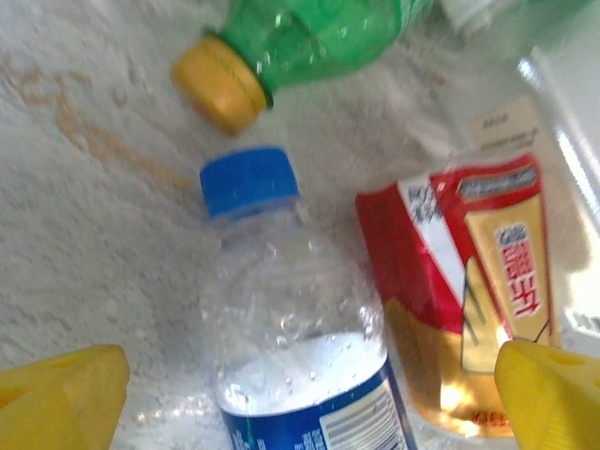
The blue cap @ [248, 177] — real length (cm)?

2.8

How wide does the hand have to open to take the blue cap @ [248, 177] (cm)?

1.7

What's the range from the camera to the green bottle @ [274, 44] (cm)?

11.4

